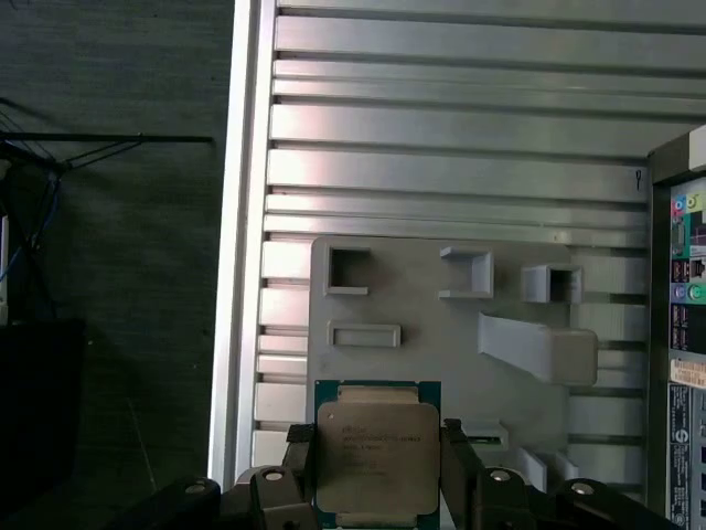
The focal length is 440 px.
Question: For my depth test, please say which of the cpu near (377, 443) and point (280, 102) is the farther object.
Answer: point (280, 102)

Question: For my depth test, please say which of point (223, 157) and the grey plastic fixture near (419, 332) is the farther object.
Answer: point (223, 157)

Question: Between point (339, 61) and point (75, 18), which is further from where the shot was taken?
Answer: point (75, 18)

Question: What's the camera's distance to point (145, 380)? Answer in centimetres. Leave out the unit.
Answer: 120.9

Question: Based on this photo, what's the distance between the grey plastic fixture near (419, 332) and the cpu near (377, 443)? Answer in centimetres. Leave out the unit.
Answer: 21.8

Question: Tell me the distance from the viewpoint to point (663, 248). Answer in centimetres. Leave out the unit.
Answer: 35.5

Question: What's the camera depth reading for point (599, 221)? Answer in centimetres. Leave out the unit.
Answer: 37.4

